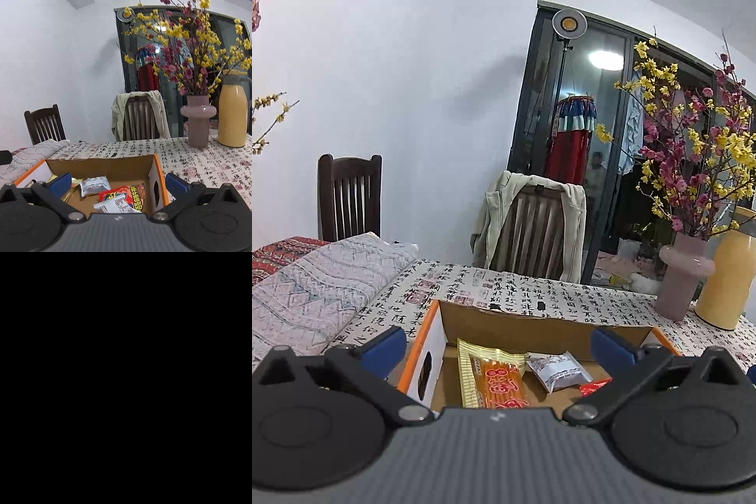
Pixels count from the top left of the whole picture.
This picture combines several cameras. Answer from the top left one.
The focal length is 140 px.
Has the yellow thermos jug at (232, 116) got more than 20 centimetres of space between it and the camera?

Yes

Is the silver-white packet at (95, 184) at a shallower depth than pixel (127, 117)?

Yes

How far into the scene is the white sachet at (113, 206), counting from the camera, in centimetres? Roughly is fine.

21 centimetres

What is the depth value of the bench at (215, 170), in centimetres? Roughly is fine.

34 centimetres

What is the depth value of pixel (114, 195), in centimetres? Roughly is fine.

26 centimetres

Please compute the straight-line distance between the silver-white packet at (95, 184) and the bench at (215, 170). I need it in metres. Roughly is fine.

0.33 metres

